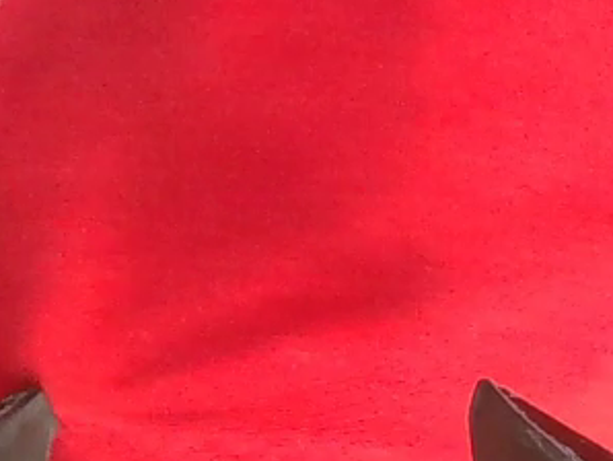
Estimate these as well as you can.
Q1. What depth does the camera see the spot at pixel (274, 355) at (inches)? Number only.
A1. 5.7

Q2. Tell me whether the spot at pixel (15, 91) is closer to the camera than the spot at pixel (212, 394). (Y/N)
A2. Y

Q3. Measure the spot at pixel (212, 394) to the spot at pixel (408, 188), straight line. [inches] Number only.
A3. 2.0

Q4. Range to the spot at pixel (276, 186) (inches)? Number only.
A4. 5.3

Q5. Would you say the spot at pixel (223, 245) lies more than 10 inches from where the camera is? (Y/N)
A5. N

